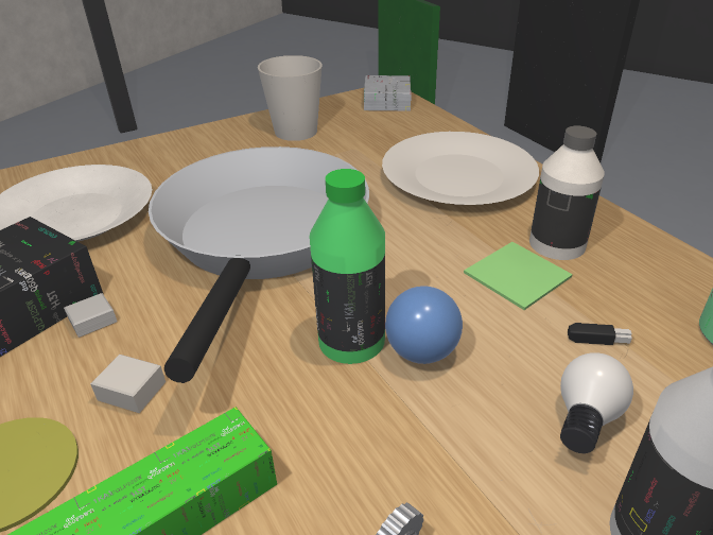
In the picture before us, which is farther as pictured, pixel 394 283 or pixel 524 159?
pixel 524 159

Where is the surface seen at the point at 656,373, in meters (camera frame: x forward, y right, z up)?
(0.511, 0.261, -0.092)

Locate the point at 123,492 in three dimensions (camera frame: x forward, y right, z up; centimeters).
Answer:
(39.3, -14.7, -14.2)

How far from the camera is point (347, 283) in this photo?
0.478m

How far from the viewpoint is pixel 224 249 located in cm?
66.9

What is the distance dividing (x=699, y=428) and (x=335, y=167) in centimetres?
53.0

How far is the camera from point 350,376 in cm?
52.1

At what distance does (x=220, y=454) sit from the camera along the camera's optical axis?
41.3 centimetres

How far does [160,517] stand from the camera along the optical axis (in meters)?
0.378

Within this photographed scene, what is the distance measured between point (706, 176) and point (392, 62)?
4.098 feet

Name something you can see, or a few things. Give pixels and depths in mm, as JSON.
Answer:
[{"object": "pan", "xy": [240, 222], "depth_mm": 713}, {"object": "bottle", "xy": [568, 196], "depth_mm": 600}, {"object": "block", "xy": [90, 314], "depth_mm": 570}, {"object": "tile", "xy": [518, 275], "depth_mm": 619}]

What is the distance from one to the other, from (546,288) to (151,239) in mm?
437

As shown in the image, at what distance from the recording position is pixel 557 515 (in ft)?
1.347

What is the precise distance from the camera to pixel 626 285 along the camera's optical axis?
609 millimetres

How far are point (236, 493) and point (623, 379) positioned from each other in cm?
29.1

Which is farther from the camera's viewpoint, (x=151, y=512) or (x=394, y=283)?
(x=394, y=283)

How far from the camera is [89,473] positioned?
0.454 meters

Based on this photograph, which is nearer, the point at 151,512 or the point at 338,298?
the point at 151,512
